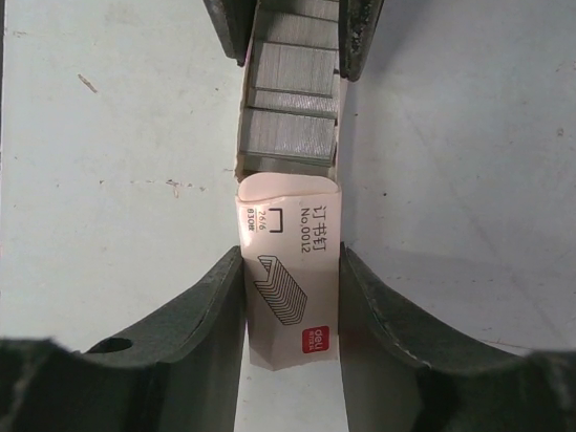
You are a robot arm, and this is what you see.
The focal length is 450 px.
farther from camera: pixel (342,351) than pixel (115,314)? Yes or no? no
How far back from the lens is pixel (525,36)? About 125 mm.
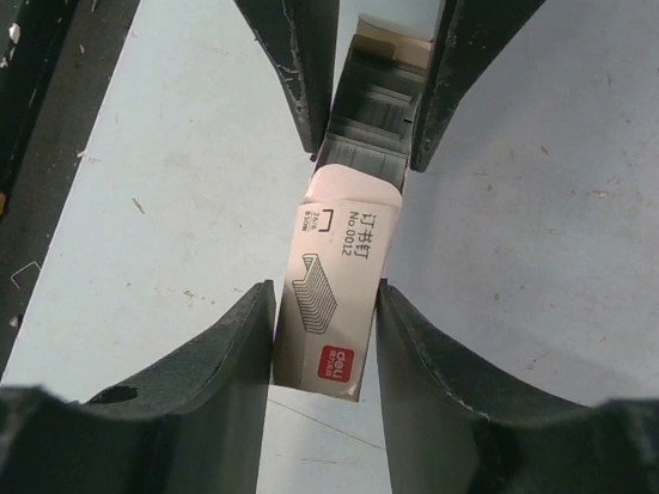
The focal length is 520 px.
farther from camera: pixel (79,364) than pixel (412,150)? Yes or no? yes
How far back from the lens is pixel (556,324)? About 209 mm.
